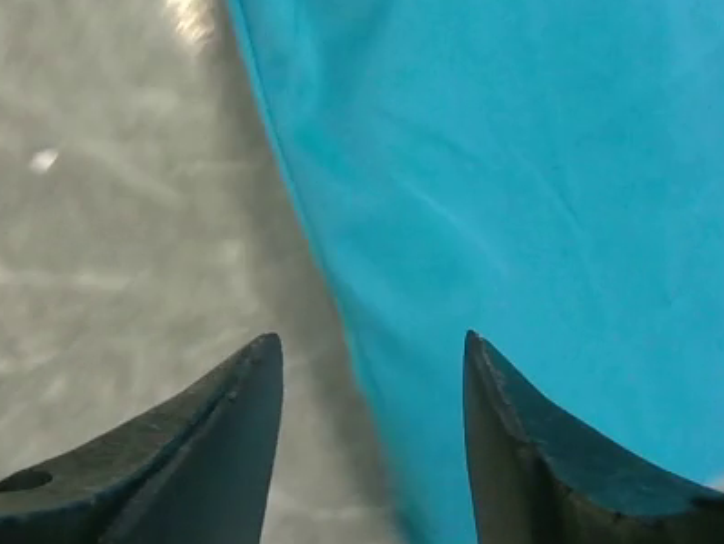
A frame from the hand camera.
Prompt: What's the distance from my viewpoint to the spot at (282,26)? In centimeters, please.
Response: about 29.9 centimeters

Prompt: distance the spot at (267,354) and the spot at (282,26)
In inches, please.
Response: about 8.0 inches

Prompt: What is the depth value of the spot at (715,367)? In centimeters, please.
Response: about 39.6 centimeters

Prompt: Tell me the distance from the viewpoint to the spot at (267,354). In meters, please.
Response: about 0.135 meters

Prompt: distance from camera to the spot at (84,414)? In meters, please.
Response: about 0.293 meters

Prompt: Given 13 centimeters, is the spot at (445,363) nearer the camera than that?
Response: no

